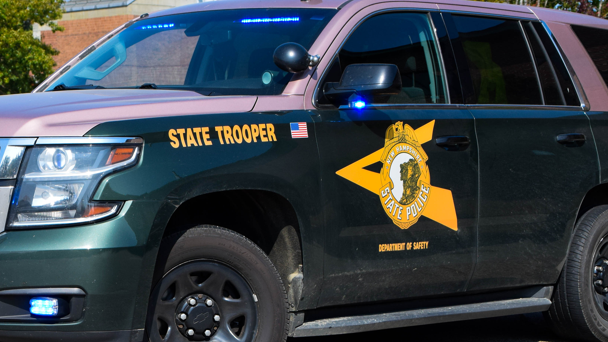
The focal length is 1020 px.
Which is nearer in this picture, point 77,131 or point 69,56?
point 77,131

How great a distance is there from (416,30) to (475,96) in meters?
0.52

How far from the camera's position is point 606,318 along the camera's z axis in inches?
269

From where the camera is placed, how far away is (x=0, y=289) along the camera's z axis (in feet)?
13.9

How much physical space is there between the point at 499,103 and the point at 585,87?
95cm

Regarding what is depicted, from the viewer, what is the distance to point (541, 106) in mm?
6413

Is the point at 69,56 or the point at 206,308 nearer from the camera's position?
the point at 206,308

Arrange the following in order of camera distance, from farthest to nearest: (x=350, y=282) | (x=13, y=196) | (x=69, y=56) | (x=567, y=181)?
(x=69, y=56), (x=567, y=181), (x=350, y=282), (x=13, y=196)

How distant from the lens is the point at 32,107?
177 inches

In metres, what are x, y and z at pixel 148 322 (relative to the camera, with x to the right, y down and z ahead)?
(-0.70, 0.68, 4.56)

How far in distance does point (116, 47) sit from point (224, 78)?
962mm

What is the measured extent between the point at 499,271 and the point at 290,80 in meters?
1.80

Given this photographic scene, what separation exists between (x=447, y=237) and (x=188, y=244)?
1.69 metres

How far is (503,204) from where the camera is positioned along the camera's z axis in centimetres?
598

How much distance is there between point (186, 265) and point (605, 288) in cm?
338

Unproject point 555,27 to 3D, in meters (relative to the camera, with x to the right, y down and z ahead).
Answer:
(1.65, -0.95, 6.84)

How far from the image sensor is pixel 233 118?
4824mm

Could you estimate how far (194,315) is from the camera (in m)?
4.71

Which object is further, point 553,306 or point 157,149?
point 553,306

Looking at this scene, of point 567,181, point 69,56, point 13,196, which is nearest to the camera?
point 13,196

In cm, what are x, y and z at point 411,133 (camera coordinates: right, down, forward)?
(58, -20, 554)

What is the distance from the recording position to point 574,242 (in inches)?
261

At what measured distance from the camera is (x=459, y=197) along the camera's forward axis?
18.8ft
